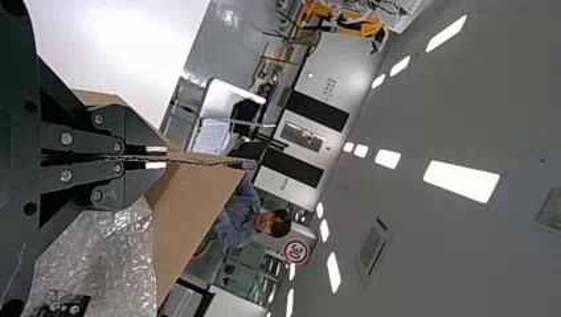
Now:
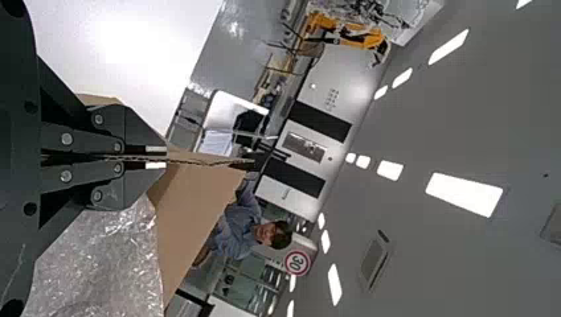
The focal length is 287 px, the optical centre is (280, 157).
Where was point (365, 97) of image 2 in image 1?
[363, 85]
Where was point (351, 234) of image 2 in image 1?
[349, 223]
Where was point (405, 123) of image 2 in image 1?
[403, 111]
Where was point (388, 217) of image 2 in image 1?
[386, 205]
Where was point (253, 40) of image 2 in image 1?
[248, 28]
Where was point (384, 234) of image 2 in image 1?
[382, 222]
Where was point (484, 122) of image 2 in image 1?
[482, 109]
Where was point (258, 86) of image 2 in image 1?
[255, 76]
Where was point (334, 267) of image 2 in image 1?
[333, 255]
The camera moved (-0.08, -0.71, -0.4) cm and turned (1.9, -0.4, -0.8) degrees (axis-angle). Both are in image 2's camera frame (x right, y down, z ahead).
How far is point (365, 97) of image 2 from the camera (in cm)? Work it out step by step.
Match in image 1: (363, 85)
Lens distortion: small
With the camera's turn undone = (363, 85) rotated by (-1.9, 0.4, 0.8) degrees = (365, 96)
Parallax in y = 96 - 97 = -1 px, too small to triangulate
Estimated depth ≈ 1002.7 cm
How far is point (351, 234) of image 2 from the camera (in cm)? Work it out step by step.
Match in image 1: (349, 223)
Lens distortion: small
With the camera's turn undone = (349, 223) rotated by (-1.9, 0.4, 0.8) degrees = (351, 234)
Parallax in x = 351 - 351 = 0 px, too small to triangulate
Estimated depth ≈ 592.1 cm
